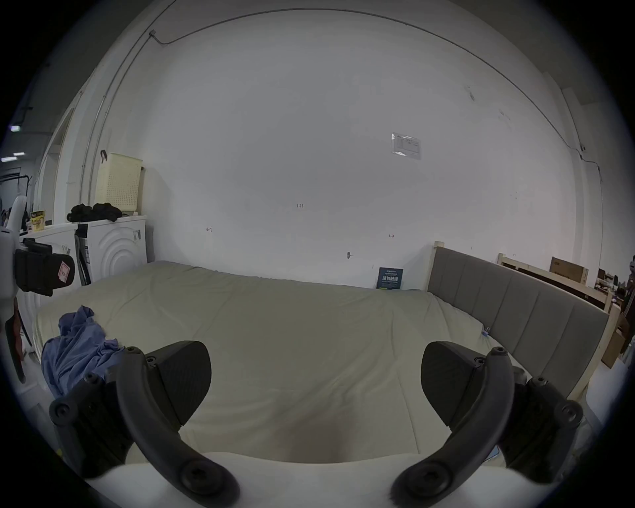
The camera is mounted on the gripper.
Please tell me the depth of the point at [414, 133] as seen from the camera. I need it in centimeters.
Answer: 104.3 cm
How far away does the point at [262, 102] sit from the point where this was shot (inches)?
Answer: 40.1 in
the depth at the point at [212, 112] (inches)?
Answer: 40.3 in
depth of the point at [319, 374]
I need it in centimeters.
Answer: 43.3 cm
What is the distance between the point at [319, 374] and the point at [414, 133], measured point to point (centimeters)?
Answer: 149.2 cm
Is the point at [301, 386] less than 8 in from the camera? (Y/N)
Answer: N
